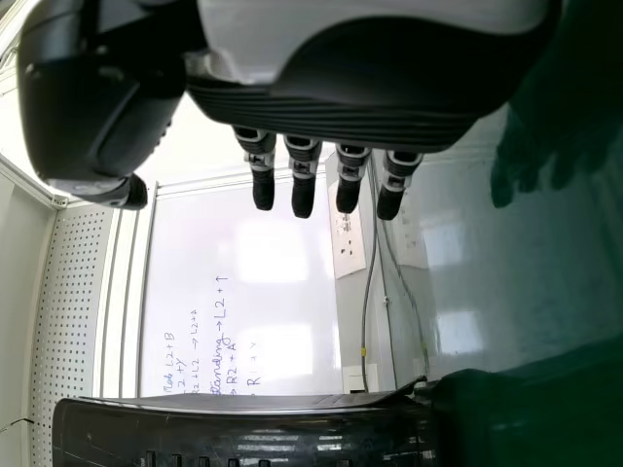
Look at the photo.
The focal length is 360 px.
distance camera the point at (324,427)
No need to be exact. Say it as you would aloud. Seventeen centimetres
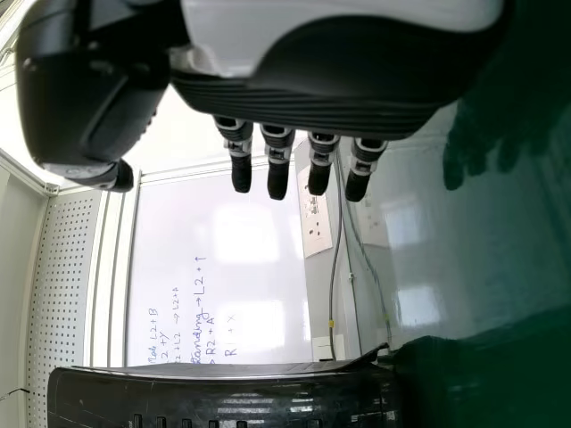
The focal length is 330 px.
distance camera the point at (267,412)
No need to be exact. Say it as you would aloud. Seventeen centimetres
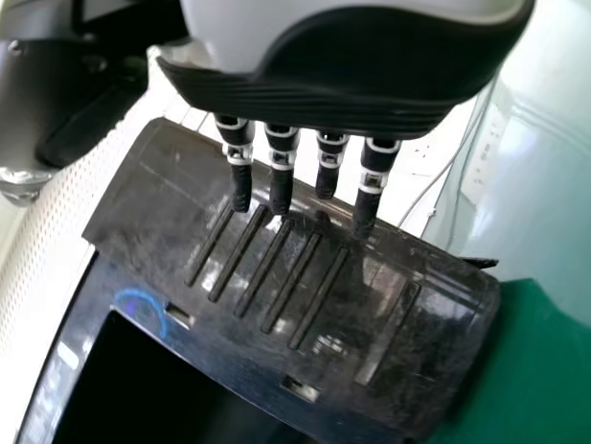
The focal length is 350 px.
distance camera the point at (292,283)
No need to be exact. Say it as you would aloud. Nineteen centimetres
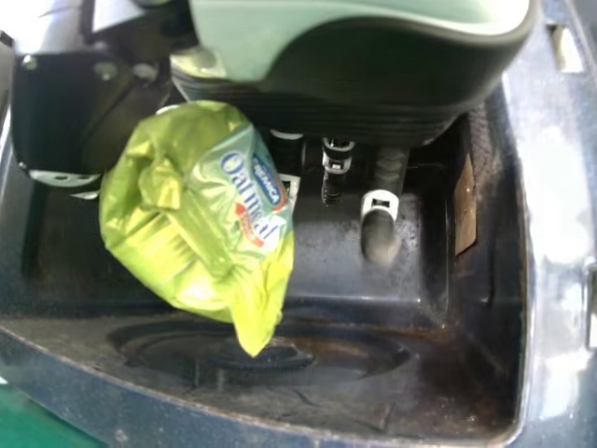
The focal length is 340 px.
distance camera the point at (481,403)
No need to be exact. Say it as you would aloud. Eleven centimetres
